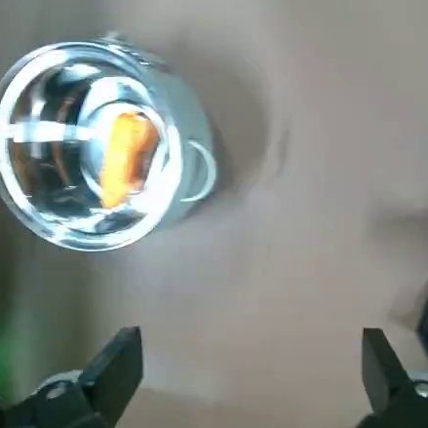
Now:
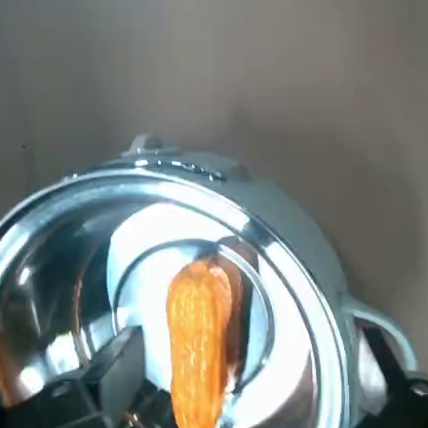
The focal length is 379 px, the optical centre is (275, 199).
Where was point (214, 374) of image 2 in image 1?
[127, 171]
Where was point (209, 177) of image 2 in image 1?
[142, 63]
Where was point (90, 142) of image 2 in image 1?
[86, 28]
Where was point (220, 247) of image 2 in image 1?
[146, 109]
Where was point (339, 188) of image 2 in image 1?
[230, 96]
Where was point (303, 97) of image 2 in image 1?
[222, 35]
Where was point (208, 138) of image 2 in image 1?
[160, 45]
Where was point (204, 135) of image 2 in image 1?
[158, 42]
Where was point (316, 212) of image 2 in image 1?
[213, 107]
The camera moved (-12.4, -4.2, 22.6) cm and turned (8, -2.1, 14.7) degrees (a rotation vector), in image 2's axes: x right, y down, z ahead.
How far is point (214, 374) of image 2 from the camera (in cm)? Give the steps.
In image 1: (127, 171)
Lens distortion: small
Corrected for the turn = (127, 171) rotated by (-8, 2.1, -14.7) degrees = (146, 260)
Disparity in y = 260 - 374 = -114 px
Pixels from centre = 260 - 199 = 61 px
Depth = (focal length * move down - pixels from centre * move ahead) / disparity = (379 * (-4.2) - 61 * 22.6) / (-114) = (-1591.8 - 1378.6) / (-114) = -2970.4 / (-114) = 26.1 cm
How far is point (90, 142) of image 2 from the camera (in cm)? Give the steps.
In image 1: (86, 28)
Lens distortion: small
Corrected for the turn = (86, 28) rotated by (-8, 2.1, -14.7) degrees = (82, 138)
Disparity in x = 82 - 90 = -8 px, too small to triangulate
Depth ~ 35.3 cm
